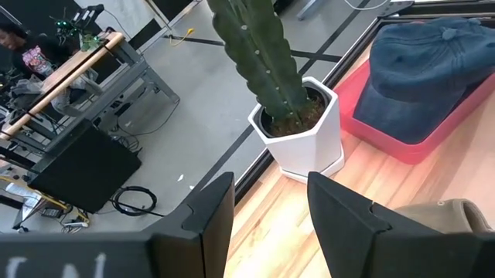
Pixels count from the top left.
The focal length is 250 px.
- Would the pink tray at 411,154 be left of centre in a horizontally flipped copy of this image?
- yes
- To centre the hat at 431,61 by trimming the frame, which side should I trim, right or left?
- left
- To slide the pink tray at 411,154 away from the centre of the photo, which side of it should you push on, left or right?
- left
